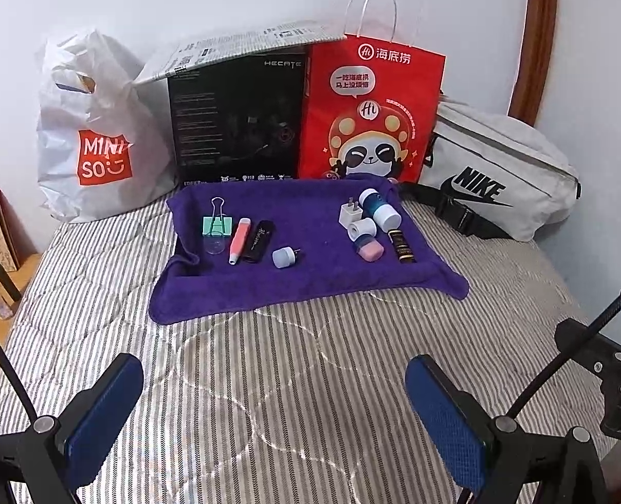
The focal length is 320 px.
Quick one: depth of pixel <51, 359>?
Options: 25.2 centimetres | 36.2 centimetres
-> 25.2 centimetres
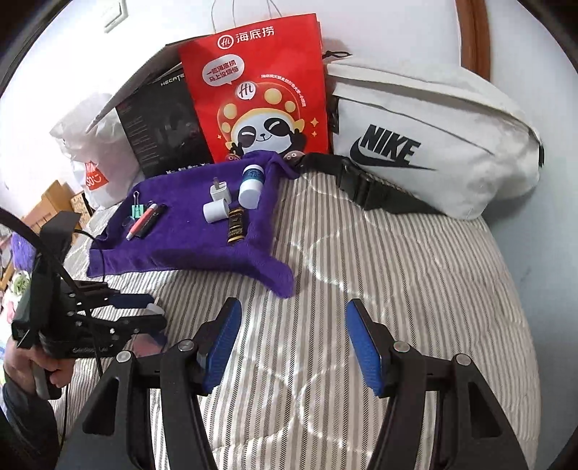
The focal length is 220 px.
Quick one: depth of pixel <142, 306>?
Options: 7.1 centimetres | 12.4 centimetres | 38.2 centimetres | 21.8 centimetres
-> 21.8 centimetres
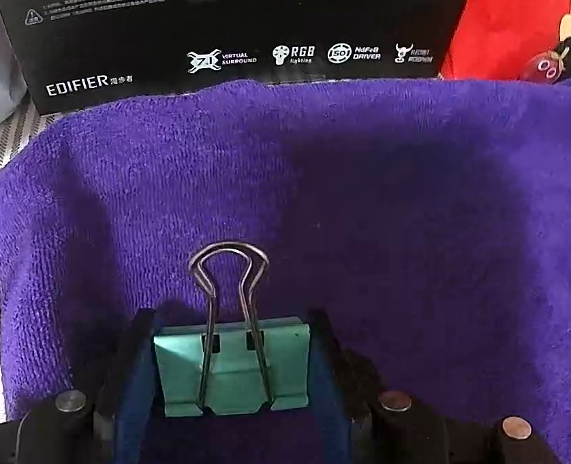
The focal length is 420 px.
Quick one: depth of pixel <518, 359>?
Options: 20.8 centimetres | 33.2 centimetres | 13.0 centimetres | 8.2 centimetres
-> 13.0 centimetres
